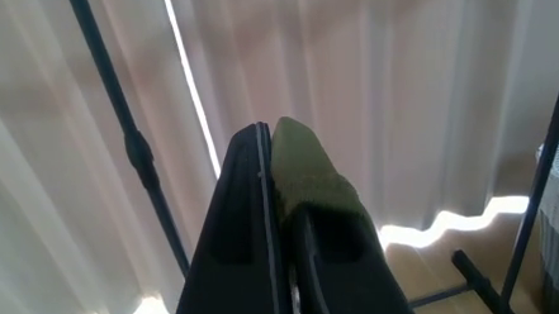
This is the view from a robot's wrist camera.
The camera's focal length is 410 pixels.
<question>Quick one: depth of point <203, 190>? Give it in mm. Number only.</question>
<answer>1017</answer>
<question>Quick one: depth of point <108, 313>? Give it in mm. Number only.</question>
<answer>1223</answer>
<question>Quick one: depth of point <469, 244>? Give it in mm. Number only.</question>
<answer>1328</answer>
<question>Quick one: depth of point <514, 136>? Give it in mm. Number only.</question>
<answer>1227</answer>
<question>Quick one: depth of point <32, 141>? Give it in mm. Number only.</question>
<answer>822</answer>
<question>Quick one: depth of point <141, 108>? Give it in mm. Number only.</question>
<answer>882</answer>
